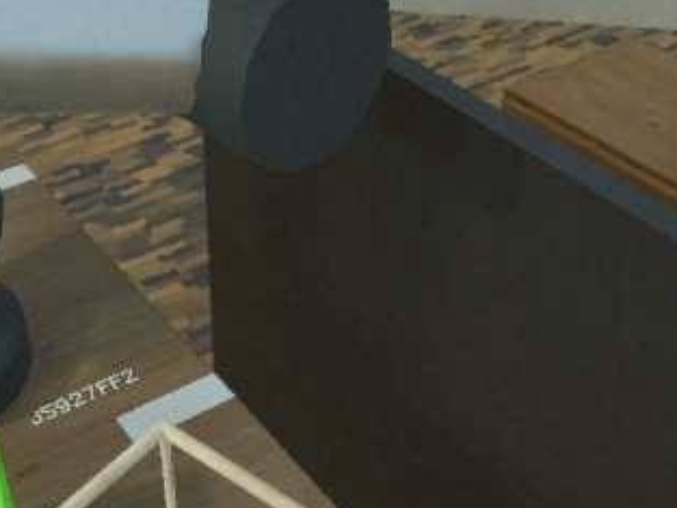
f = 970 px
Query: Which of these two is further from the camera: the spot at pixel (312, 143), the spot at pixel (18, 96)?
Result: the spot at pixel (312, 143)
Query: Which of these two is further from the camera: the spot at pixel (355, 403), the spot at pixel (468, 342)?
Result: the spot at pixel (355, 403)
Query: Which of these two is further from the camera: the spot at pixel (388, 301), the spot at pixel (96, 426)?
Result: the spot at pixel (388, 301)
